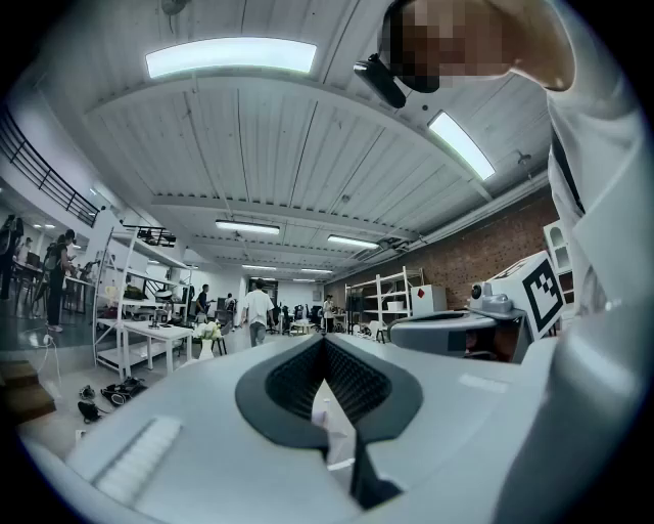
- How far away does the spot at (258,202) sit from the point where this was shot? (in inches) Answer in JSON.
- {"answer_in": 99.0}
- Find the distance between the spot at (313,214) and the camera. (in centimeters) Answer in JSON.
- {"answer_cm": 278.2}
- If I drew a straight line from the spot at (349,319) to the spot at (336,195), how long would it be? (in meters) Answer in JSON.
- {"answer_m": 3.668}
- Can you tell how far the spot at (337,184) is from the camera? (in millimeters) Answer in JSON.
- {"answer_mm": 2168}
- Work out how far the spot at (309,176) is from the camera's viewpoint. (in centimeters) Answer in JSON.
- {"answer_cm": 201.4}
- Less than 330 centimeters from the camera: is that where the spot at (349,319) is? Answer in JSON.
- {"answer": false}
